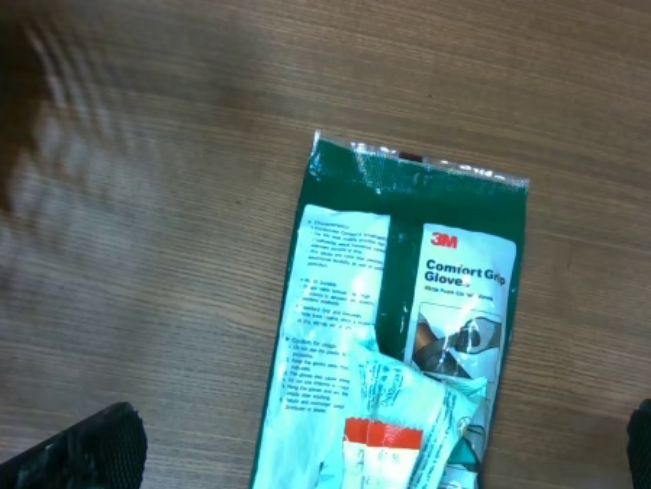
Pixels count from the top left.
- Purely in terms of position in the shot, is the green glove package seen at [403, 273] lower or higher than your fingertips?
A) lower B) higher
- B
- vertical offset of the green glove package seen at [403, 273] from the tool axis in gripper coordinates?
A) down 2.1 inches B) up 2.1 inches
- A
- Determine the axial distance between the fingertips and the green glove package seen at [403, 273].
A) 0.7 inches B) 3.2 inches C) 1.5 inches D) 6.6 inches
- D
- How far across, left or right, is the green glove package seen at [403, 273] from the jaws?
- Right 0.3 inches
